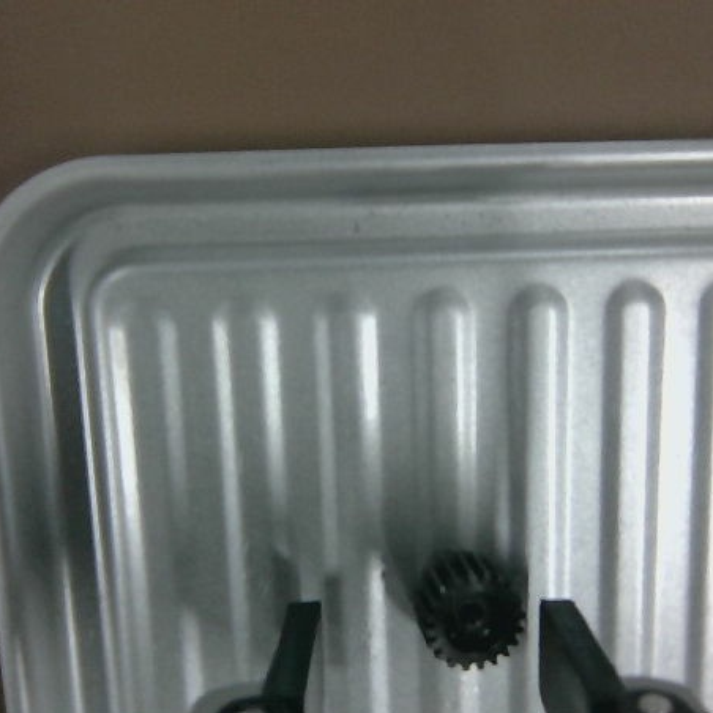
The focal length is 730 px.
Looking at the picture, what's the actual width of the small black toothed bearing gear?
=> About 2.3 cm.
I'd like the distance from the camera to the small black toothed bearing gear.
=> About 14.9 cm.
